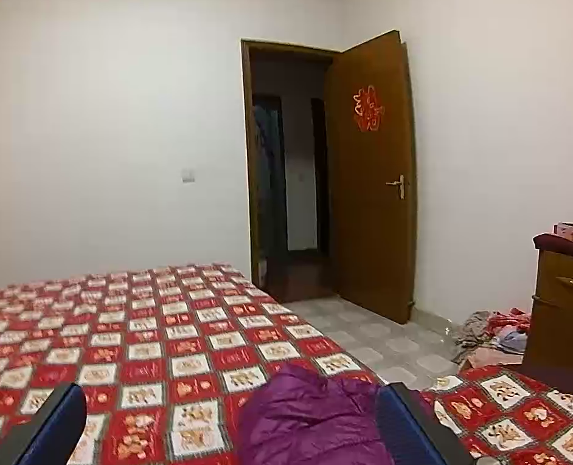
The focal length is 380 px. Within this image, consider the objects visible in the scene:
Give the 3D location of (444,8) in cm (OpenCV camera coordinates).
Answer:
(104.7, -143.6, 192.4)

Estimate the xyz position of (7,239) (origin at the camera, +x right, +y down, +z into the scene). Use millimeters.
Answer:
(-1707, -6, 1850)

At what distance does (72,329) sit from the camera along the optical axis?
91.7 cm

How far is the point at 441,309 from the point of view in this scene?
2.337m

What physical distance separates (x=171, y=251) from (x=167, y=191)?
40.5 centimetres

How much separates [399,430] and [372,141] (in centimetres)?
273.1

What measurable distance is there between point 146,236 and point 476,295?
6.924ft

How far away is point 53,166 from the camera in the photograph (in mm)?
1978

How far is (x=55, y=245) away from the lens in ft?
6.583

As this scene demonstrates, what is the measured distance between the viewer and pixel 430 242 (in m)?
2.414

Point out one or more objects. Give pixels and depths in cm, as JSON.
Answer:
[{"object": "bed", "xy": [128, 323], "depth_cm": 96.6}]

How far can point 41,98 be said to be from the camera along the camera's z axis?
189.5 centimetres

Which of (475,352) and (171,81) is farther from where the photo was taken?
(171,81)

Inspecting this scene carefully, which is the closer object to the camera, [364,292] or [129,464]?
[129,464]

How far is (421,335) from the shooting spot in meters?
2.181

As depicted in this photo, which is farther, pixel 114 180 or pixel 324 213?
pixel 324 213

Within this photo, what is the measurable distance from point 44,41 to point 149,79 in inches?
31.50

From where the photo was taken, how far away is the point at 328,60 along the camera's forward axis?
2.917 meters
